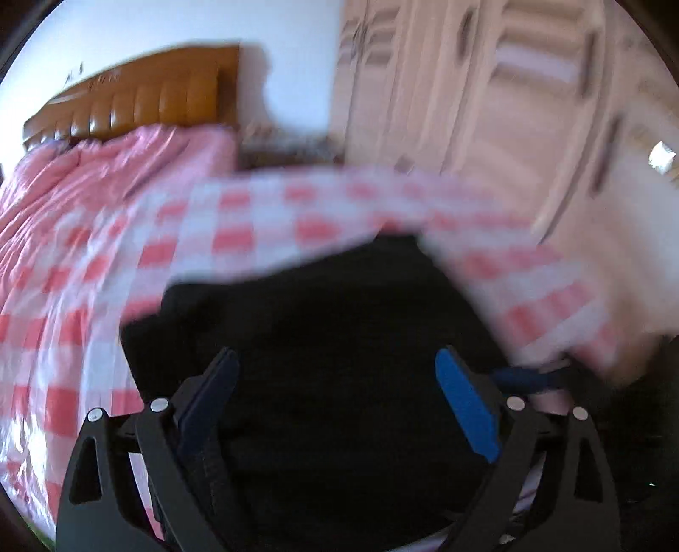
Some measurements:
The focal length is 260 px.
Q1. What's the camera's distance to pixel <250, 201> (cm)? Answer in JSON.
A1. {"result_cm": 41}

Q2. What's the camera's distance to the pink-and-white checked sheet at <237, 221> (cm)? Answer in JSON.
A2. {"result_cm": 36}

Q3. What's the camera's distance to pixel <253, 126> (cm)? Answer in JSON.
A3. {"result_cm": 142}

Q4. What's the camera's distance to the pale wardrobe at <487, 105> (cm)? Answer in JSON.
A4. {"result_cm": 50}

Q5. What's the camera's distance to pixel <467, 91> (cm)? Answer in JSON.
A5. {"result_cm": 54}

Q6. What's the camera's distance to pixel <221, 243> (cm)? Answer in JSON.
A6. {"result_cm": 33}

